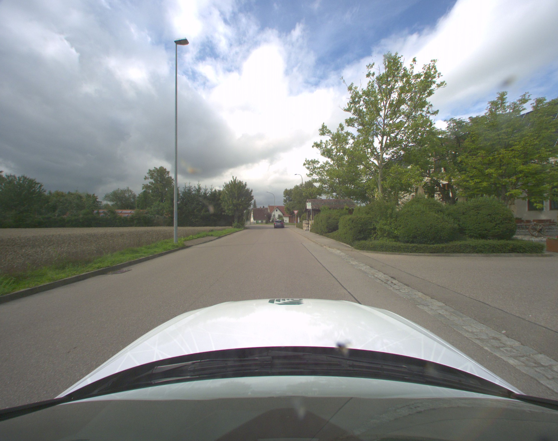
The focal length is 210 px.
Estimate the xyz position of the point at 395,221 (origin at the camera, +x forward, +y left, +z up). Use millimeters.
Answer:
(9027, -4875, -96)

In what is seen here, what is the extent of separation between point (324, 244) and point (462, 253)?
19.5 ft

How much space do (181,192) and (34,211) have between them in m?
24.4

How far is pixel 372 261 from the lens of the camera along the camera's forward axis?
7.29 meters

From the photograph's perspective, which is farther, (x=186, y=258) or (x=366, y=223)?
(x=366, y=223)

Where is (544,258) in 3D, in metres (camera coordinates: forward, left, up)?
(7.21, -9.02, -1.34)

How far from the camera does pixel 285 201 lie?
179 ft

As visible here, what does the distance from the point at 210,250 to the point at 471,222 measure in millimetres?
12183

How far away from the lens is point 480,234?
862 cm

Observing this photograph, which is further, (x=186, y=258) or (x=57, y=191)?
(x=57, y=191)

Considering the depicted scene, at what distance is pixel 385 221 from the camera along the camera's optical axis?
9.24 meters

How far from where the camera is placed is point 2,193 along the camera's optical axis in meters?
36.2

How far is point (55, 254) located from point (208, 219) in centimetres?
3482

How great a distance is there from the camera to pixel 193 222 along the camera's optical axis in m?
40.3

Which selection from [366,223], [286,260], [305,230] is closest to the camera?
[286,260]

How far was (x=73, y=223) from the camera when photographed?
3645 cm

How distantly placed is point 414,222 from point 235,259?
24.2 feet

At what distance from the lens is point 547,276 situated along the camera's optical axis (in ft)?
16.7

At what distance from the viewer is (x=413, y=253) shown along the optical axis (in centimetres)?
845

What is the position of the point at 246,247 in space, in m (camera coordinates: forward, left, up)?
(12.28, 2.16, -1.64)

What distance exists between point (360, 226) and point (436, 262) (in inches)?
138

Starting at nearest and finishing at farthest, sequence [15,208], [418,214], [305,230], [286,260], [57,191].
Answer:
[286,260], [418,214], [305,230], [15,208], [57,191]

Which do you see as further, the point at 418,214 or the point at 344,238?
the point at 344,238
